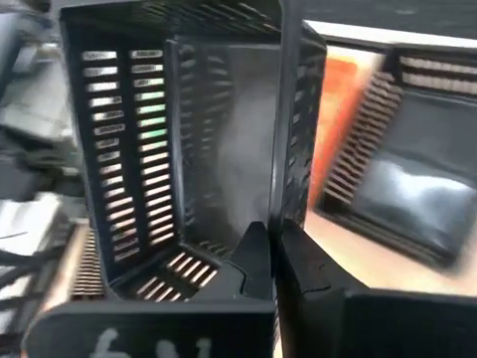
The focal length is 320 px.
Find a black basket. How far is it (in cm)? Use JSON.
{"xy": [418, 160], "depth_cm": 31.0}
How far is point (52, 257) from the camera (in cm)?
65.6
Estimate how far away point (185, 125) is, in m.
0.185
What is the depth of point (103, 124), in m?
0.154
